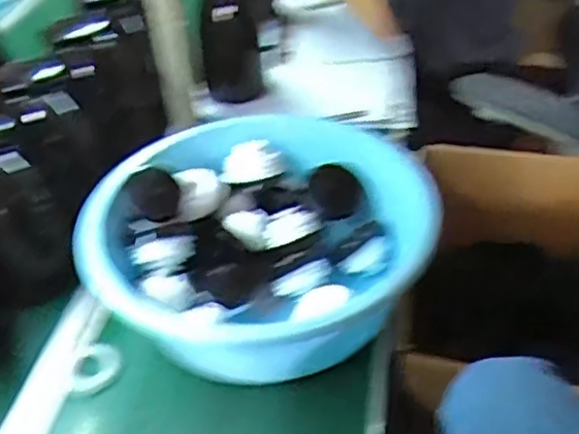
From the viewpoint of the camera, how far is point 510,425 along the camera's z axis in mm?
517

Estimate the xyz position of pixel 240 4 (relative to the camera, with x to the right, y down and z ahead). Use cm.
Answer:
(-8.3, -36.4, 115.1)

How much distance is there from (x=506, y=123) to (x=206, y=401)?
0.81 m

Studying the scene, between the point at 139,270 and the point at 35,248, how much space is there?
0.16m

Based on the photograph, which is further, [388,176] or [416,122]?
[416,122]

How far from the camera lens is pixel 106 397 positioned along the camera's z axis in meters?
0.71

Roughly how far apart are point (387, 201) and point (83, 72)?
0.49 m

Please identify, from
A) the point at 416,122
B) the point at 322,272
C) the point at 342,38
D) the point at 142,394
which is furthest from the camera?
the point at 342,38

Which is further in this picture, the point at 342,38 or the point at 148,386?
the point at 342,38

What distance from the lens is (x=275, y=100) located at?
1229 millimetres

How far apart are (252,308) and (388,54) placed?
63.8 centimetres

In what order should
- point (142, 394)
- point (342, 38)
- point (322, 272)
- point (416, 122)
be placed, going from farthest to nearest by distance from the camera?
point (342, 38) → point (416, 122) → point (322, 272) → point (142, 394)

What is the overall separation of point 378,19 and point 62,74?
819mm

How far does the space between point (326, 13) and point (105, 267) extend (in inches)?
39.67

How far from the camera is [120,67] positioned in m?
1.00

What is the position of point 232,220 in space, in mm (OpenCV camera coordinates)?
(-69, 4, 815)

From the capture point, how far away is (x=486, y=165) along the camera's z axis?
0.96 meters

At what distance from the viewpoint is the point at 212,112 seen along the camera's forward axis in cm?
116.8

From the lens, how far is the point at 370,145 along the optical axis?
83.5cm

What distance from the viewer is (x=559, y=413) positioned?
51.5 centimetres

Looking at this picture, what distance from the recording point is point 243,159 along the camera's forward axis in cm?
84.6

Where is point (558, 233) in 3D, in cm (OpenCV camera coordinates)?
(40.9, 2.5, 100.4)

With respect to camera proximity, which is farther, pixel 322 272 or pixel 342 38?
pixel 342 38
